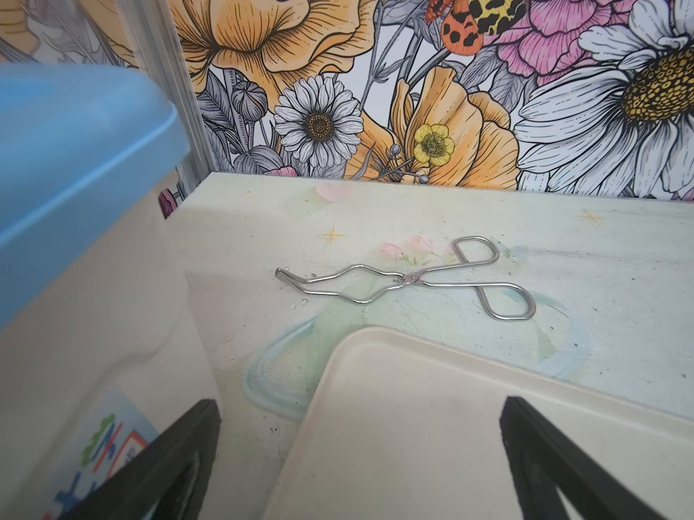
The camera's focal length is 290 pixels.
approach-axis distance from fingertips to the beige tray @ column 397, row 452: 4.3 centimeters.
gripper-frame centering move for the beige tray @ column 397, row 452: Right 2.0 centimeters and down 9.2 centimeters.
